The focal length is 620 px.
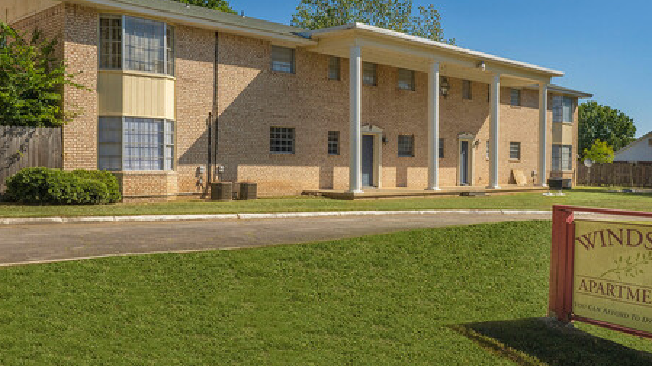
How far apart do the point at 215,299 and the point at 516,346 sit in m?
3.37

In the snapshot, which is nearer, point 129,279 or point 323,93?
point 129,279

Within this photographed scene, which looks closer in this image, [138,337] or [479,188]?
[138,337]

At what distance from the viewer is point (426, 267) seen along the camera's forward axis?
29.0 feet

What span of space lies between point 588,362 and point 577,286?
121 cm

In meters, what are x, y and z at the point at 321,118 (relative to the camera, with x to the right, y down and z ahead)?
(-0.17, -2.70, 25.89)

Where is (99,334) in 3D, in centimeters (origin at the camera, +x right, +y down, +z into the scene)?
(-221, 148, 622)

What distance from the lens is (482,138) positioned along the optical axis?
1350 inches

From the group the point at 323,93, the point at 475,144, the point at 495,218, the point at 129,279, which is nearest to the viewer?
the point at 129,279

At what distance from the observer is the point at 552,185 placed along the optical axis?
34.2 metres

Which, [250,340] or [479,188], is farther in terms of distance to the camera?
[479,188]

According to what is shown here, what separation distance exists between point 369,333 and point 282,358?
3.52ft

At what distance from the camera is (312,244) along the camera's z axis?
9.49m

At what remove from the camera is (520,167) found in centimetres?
3683

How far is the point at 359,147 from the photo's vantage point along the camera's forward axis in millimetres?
24011

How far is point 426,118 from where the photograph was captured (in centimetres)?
3067

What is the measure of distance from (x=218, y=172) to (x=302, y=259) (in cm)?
1437

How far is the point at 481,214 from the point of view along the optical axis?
18.7 metres

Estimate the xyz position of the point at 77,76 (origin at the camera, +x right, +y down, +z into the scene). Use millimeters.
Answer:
(-7675, -3313, 19649)

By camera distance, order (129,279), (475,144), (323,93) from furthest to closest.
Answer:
(475,144)
(323,93)
(129,279)

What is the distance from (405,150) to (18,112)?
676 inches

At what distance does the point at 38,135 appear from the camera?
1895 cm

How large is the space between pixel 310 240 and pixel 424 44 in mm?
17535
